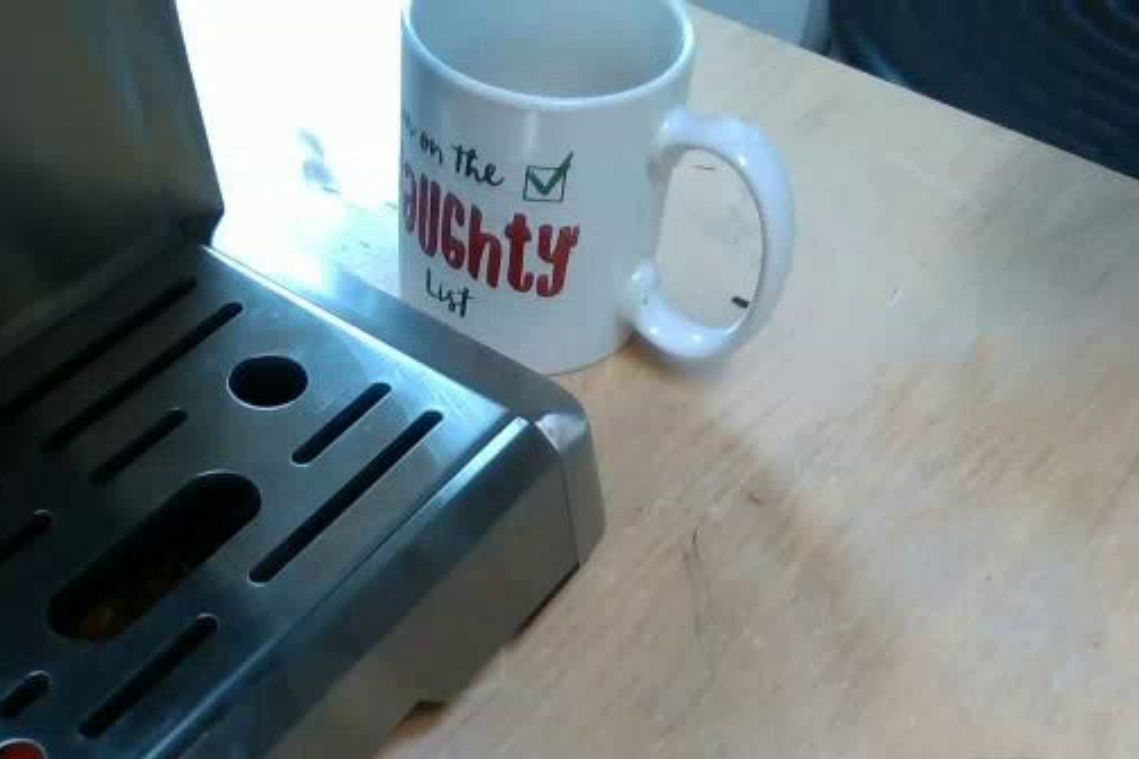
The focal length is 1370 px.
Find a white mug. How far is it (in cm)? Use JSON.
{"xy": [551, 125], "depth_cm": 35.4}
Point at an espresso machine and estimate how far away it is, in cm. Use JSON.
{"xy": [130, 519], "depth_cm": 29.7}
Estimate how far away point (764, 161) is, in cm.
36.3
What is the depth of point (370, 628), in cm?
28.9
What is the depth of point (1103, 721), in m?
0.35
